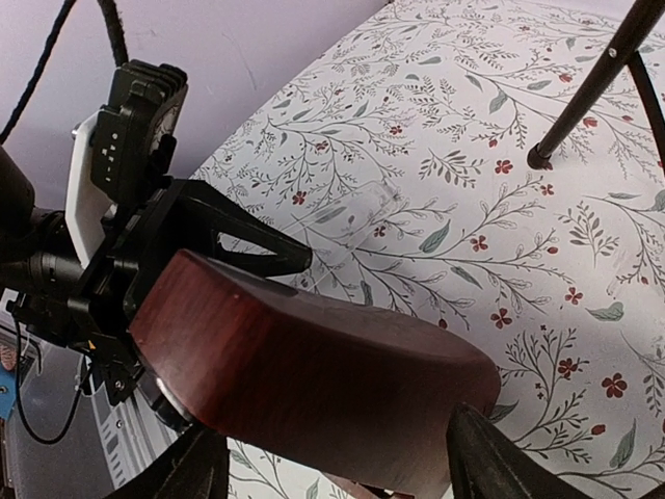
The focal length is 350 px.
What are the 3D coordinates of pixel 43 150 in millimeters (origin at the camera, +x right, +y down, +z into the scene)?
(-452, -151, 408)

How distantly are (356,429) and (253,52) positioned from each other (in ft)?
2.045

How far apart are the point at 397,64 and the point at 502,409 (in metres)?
0.422

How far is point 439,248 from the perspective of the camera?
0.889 feet

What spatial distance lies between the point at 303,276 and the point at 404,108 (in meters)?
0.219

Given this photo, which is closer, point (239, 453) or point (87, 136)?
point (87, 136)

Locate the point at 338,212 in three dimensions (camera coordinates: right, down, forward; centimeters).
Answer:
(0.4, -3.3, 33.8)

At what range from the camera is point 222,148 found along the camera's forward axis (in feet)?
1.694

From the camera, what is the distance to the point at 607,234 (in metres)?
0.209

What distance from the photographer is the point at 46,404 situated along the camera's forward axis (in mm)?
419

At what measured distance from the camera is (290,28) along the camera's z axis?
1.830 ft

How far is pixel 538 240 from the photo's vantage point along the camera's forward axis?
23.5 centimetres

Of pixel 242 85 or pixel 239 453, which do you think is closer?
pixel 239 453

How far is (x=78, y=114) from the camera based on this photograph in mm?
421

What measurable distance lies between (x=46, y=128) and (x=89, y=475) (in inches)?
19.45

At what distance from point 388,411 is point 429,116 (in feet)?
1.087

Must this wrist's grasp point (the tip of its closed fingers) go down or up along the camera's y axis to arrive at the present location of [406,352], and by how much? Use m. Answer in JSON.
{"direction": "up", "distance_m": 0.025}

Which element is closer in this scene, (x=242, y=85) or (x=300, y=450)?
(x=300, y=450)

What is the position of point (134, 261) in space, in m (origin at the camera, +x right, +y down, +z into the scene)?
(-0.086, 0.006, 0.137)

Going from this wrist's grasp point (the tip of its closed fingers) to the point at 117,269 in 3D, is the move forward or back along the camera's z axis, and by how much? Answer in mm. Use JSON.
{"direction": "forward", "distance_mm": 44}

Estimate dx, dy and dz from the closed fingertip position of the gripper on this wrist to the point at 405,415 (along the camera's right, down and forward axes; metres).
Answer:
(0.019, -0.004, 0.000)

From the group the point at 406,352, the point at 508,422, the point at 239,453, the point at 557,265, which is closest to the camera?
the point at 406,352

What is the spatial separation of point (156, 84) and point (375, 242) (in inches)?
8.96

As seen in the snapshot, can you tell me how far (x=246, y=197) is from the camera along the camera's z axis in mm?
420

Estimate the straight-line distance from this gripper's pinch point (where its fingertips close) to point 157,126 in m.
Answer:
0.117

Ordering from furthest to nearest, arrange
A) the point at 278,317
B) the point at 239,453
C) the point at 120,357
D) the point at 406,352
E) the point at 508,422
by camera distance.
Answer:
the point at 239,453, the point at 508,422, the point at 120,357, the point at 406,352, the point at 278,317

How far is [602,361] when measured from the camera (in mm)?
173
